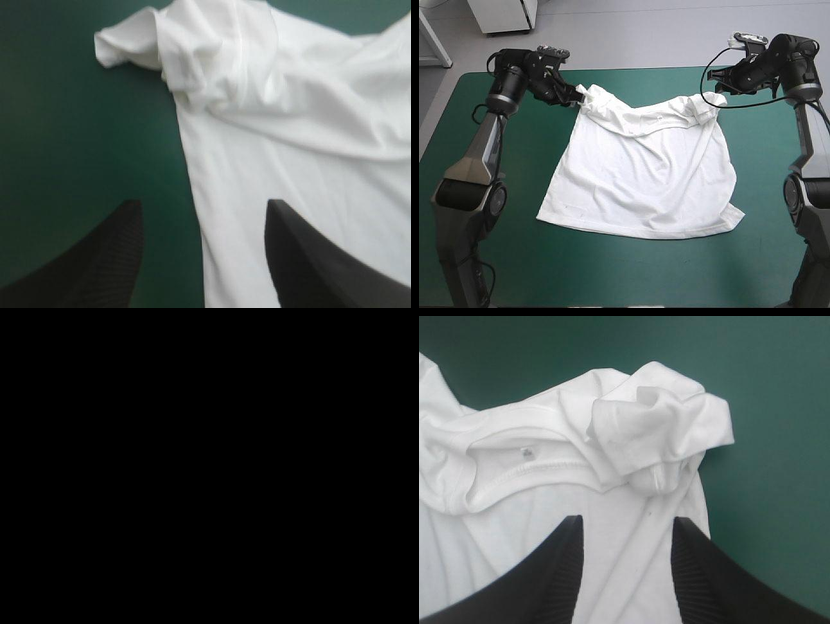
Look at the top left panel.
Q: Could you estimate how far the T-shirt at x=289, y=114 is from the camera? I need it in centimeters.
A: 28.0 centimeters
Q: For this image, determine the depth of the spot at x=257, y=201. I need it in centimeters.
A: 27.2 centimeters
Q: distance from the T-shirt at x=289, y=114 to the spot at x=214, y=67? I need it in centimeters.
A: 7.9 centimeters
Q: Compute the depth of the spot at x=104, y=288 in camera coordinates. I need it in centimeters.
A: 7.9 centimeters
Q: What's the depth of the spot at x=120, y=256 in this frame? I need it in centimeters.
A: 9.2 centimeters
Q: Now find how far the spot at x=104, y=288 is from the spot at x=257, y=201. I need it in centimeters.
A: 20.6 centimeters
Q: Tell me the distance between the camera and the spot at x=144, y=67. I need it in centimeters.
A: 29.1 centimeters
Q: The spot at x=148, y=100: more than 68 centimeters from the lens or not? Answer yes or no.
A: no
